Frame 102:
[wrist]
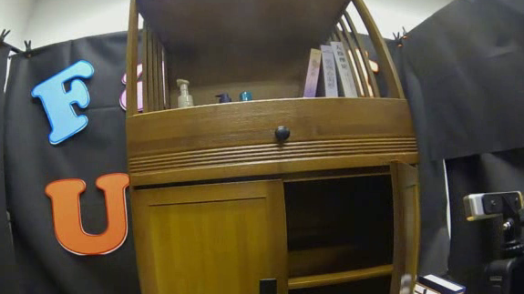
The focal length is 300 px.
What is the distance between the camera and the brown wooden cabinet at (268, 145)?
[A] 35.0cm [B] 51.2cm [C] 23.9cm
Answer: B
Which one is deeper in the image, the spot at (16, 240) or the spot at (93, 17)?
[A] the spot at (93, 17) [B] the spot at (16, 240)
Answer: A
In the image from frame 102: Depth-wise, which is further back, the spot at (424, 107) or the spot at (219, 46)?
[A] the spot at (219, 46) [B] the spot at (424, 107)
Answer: B
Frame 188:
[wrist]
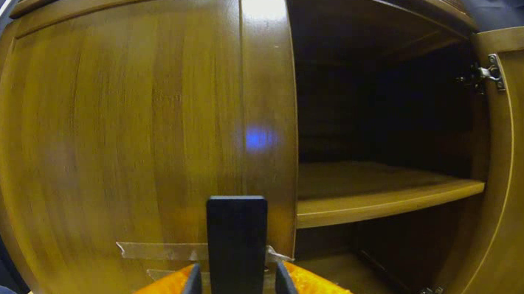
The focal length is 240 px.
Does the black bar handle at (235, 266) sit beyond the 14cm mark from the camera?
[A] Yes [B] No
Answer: B
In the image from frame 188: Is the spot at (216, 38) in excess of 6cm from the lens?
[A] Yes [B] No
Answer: A
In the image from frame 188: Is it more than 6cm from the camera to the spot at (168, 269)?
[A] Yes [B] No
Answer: A
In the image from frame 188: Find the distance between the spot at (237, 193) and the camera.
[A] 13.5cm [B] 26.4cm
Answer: A
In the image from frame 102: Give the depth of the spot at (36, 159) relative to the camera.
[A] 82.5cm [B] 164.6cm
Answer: A
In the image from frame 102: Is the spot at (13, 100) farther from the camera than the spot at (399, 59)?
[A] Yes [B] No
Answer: B
